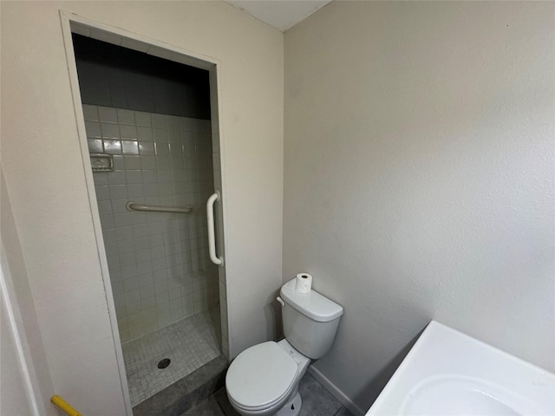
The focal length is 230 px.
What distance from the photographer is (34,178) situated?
0.79 meters

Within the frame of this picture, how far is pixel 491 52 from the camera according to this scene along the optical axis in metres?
0.73

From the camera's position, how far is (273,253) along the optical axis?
157 centimetres

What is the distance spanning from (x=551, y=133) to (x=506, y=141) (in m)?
0.09

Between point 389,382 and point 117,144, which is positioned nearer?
point 389,382

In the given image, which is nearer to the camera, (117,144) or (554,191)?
(554,191)

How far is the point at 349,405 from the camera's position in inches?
52.7

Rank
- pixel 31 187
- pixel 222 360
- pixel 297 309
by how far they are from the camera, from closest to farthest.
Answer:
pixel 31 187, pixel 297 309, pixel 222 360

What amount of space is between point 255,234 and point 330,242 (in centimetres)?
47

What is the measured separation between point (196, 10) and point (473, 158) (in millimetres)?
1302

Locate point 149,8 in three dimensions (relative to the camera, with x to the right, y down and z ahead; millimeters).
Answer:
(-521, -814, 934)

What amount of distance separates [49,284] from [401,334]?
1.47m

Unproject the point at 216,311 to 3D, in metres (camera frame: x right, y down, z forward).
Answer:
(-0.57, 0.97, 2.15)

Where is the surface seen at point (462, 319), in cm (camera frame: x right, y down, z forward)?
(70, 42, 87)

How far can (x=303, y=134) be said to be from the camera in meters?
1.34

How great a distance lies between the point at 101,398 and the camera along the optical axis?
1.05 m

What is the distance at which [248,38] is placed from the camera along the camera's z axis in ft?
4.03

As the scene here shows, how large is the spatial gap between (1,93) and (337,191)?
130cm

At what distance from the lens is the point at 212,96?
121cm

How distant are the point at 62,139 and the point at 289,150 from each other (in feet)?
3.46

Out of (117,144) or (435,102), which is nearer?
(435,102)

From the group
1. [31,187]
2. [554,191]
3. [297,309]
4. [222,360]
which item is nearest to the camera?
[554,191]

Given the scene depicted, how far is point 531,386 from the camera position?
2.24 ft
